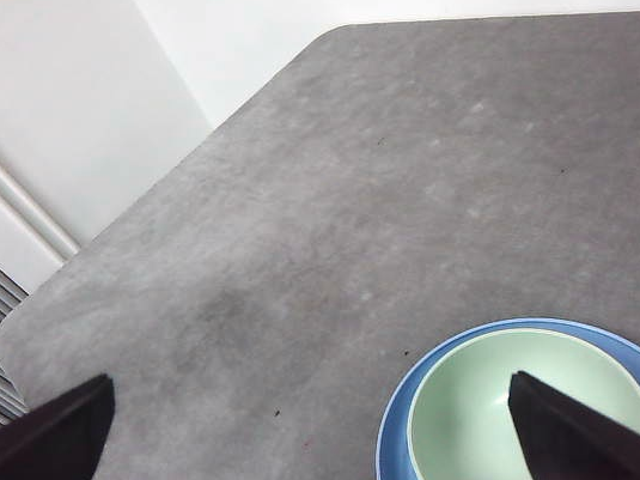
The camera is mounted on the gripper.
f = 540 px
(1) I'd like the distance from the camera to the bowl at (523, 436).
Solution: 4.5in
(2) Lateral shift needed to align the end effector with the bowl at (523, 436)?
Solution: 1.7in to the right
